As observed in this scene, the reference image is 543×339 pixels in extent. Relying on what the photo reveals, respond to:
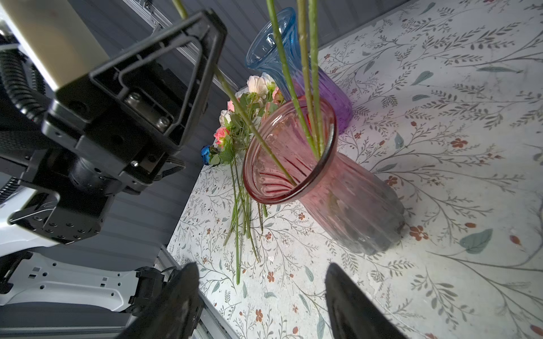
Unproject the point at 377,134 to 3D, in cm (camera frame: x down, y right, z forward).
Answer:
(-5.1, 20.8, 33.9)

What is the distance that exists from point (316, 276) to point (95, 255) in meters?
0.729

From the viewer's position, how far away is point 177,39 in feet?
0.348

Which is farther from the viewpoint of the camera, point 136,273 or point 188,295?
point 136,273

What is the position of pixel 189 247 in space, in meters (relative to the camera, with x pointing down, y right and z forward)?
(0.249, -0.232, 0.617)

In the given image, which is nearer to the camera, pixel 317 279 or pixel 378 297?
pixel 378 297

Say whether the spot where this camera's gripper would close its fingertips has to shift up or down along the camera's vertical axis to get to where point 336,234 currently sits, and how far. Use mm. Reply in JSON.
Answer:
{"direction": "down", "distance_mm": 29}

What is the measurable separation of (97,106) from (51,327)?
85.0 centimetres

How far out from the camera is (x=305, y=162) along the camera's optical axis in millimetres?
220

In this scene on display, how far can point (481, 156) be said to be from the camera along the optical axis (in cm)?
23.5

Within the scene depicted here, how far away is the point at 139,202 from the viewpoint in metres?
0.716

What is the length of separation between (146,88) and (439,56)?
443 mm

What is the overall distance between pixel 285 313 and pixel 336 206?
0.770ft

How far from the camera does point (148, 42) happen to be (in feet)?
0.346

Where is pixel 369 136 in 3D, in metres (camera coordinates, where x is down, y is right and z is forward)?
(-0.048, 0.198, 0.348)

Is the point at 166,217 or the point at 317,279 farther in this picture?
the point at 166,217

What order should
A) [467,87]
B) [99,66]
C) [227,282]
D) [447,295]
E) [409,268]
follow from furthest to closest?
[227,282] > [467,87] > [409,268] > [447,295] > [99,66]

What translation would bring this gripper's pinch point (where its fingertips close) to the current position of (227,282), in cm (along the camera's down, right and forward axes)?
(20.3, -7.8, 34.3)

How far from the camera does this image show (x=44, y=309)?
56.2 cm

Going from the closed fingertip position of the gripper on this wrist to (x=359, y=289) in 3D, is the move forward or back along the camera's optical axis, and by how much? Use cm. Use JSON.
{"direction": "back", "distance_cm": 2.1}

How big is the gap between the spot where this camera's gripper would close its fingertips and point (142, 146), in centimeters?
10.9

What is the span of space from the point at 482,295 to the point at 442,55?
1.089 feet

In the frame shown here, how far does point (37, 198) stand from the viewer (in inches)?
7.67

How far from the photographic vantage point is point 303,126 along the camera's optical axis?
0.592ft

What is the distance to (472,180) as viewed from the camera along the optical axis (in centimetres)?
23.1

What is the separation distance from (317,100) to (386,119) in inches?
10.39

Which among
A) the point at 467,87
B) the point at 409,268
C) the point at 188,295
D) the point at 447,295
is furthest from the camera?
the point at 467,87
